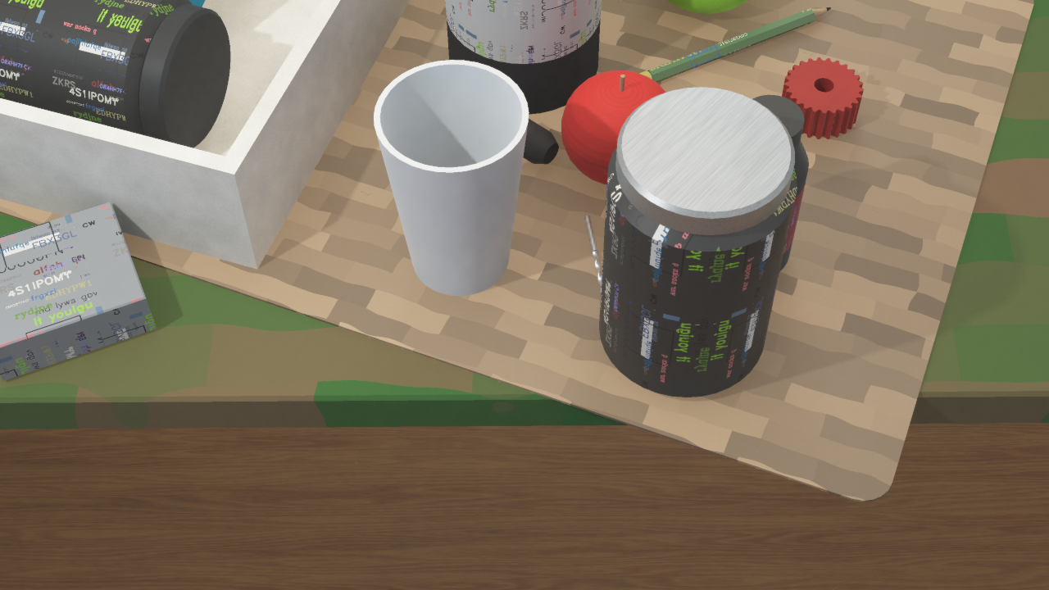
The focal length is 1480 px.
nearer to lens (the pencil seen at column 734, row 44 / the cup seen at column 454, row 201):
The cup
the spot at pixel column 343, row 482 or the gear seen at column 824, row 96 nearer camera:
The gear seen at column 824, row 96
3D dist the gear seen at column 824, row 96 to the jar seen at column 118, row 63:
0.38 metres
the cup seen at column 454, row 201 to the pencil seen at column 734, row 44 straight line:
0.26 metres
